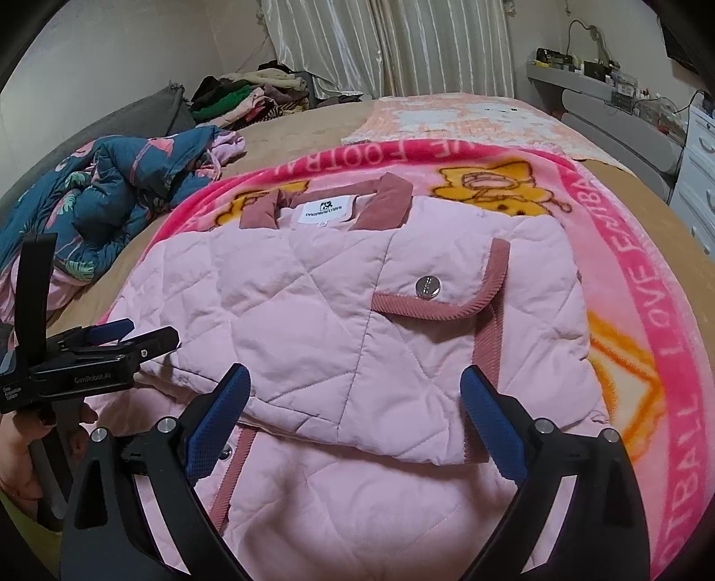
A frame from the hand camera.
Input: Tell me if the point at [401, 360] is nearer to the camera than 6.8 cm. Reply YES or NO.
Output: NO
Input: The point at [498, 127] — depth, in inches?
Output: 23.7 in
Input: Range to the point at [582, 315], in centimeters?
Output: 14.8 cm
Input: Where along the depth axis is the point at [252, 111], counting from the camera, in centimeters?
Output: 149.9 cm
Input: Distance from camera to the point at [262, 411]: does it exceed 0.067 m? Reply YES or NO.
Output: YES
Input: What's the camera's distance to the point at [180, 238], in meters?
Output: 0.305 m
